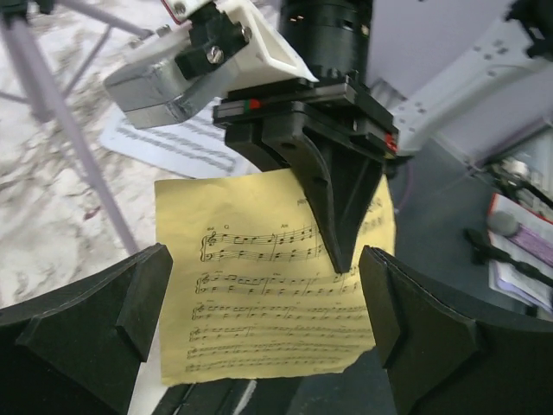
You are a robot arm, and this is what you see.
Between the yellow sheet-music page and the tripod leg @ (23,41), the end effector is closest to the yellow sheet-music page.
